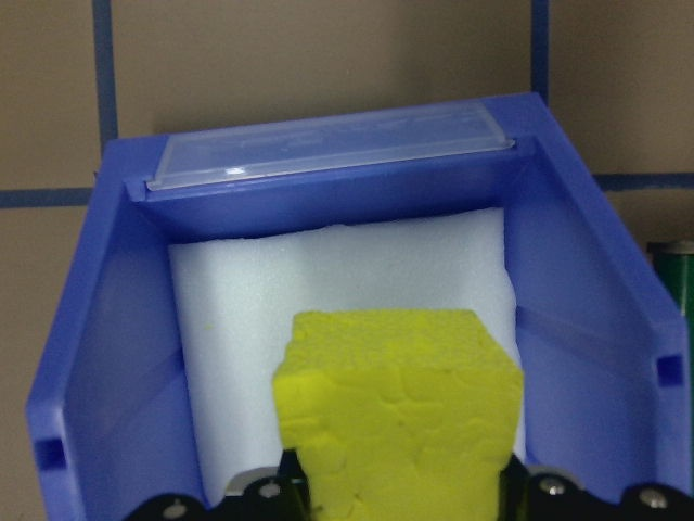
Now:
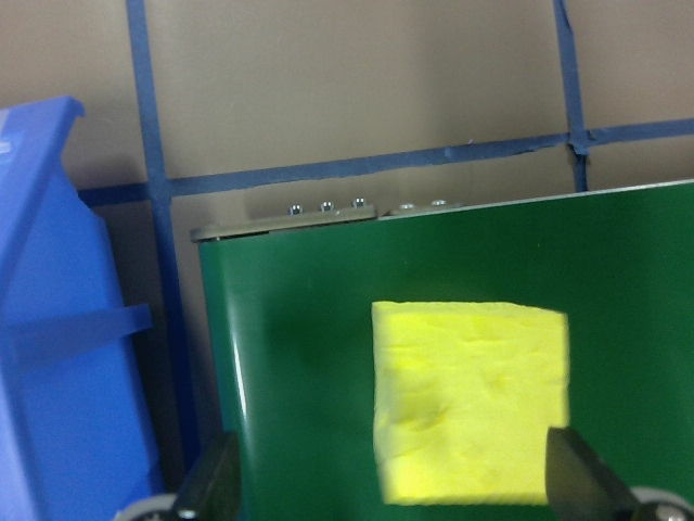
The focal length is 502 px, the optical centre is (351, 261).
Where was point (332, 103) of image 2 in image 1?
out of view
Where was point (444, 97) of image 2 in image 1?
out of view
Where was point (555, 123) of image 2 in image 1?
out of view
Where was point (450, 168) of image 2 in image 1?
out of view
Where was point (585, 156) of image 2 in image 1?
out of view
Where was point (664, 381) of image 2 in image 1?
out of view
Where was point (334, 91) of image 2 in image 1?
out of view
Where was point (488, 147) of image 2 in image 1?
out of view
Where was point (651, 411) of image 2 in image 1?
out of view
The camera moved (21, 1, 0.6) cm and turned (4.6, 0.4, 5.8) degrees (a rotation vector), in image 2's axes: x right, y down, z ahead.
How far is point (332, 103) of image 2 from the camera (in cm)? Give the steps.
In image 1: out of view, so can't triangulate
Depth ≈ 28.6 cm
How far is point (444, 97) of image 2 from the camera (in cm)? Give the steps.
In image 1: out of view, so can't triangulate
Depth ≈ 28.9 cm
